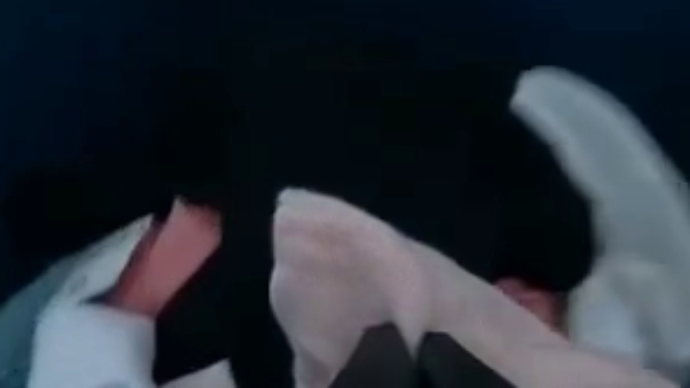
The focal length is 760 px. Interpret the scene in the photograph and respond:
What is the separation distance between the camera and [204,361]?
219mm

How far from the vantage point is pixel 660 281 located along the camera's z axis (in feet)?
0.821

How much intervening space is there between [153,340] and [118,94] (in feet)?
0.486

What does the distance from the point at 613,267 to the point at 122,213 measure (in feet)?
0.631

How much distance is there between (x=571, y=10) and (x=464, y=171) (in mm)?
87

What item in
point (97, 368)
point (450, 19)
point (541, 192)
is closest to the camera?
point (97, 368)

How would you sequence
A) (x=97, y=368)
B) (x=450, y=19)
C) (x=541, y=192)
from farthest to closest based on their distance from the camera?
1. (x=450, y=19)
2. (x=541, y=192)
3. (x=97, y=368)

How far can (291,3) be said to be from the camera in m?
0.361

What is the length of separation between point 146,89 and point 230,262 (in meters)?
0.140

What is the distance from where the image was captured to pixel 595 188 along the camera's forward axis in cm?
26.4

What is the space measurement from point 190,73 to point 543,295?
0.203 m

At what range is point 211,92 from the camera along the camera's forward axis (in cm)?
35.9

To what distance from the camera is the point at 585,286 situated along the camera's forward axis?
248mm

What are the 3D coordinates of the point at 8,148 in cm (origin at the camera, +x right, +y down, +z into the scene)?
(-13.2, -1.8, 29.8)

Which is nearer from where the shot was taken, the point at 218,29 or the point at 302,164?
the point at 302,164

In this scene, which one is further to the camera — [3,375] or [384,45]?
[384,45]

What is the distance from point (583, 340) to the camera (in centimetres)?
23.8

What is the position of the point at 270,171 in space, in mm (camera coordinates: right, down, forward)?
(-26, -7, 262)

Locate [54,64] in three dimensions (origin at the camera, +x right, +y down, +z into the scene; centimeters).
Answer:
(-11.7, -5.2, 30.9)

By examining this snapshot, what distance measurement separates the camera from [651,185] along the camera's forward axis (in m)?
0.263

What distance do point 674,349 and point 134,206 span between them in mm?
212

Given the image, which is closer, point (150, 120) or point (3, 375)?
point (3, 375)

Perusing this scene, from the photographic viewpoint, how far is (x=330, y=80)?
11.40 inches
